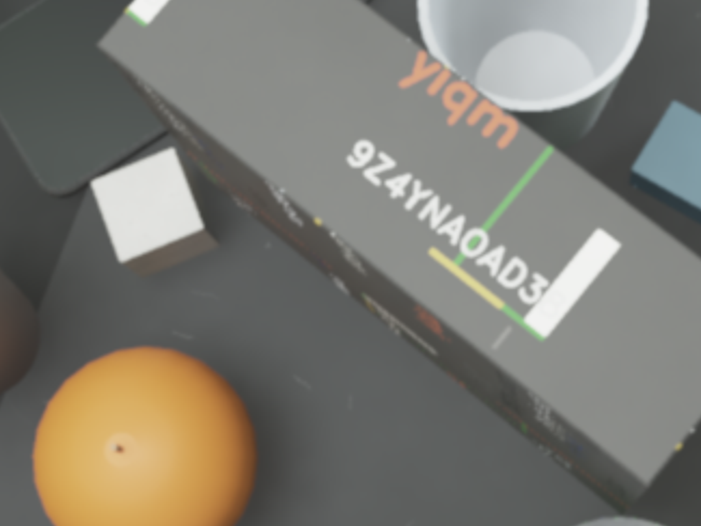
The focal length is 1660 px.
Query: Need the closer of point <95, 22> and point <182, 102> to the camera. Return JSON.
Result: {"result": "point <182, 102>"}
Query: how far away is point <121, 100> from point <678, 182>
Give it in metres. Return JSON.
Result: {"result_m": 0.222}
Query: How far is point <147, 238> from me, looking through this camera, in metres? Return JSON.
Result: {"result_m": 0.625}
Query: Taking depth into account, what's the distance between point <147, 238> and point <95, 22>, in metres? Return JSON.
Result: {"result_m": 0.103}
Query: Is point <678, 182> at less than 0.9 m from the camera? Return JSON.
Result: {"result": true}
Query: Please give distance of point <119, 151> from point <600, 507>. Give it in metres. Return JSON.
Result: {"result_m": 0.233}
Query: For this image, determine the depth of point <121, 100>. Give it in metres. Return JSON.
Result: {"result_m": 0.664}
